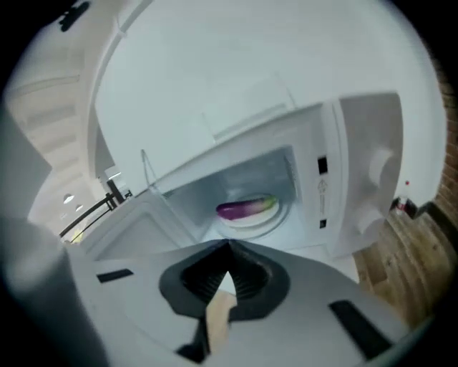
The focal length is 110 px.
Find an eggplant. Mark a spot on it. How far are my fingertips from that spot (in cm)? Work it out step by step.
Where the fingertips would meet: pixel (223, 234), depth: about 10.7 cm
Eggplant: pixel (237, 209), depth: about 28.0 cm
Forward = object depth - fingertip depth = 28.0 - 10.7 = 17.3 cm
Right of the fingertips: about 2.8 cm
Down from the fingertips: about 1.6 cm
Straight-line distance = sqrt(forward^2 + right^2 + down^2) = sqrt(17.3^2 + 2.8^2 + 1.6^2) = 17.6 cm
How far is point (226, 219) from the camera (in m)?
0.304
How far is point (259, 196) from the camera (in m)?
0.357
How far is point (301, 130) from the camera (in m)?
0.098
